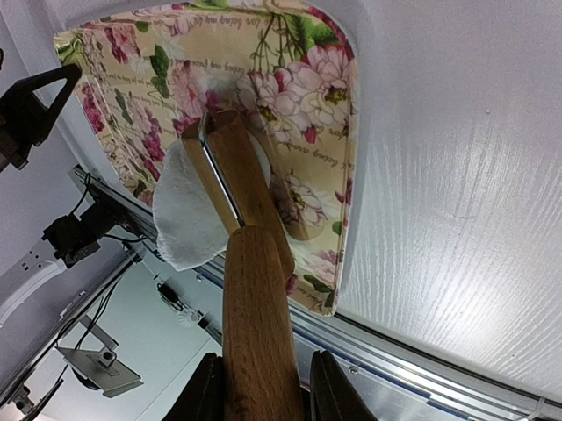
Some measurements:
Query: Is point (105, 283) further away from the camera than point (341, 168)?
Result: Yes.
Query: Could you tell me how far apart point (105, 283) and point (162, 384) really are (millimetres)?
Result: 1234
Query: Is it more than 60 mm from the camera to point (354, 230)?
Result: Yes.
Query: Which is closer: point (486, 310), point (162, 384)?
Result: point (486, 310)
Query: closer to camera: point (388, 326) or point (125, 154)?
Result: point (388, 326)
Query: Any idea how far point (388, 326) is from point (341, 168) (millimetres)?
Result: 142
Query: How much is the distance from point (125, 154) to point (486, 310) (millimetres)?
Result: 350
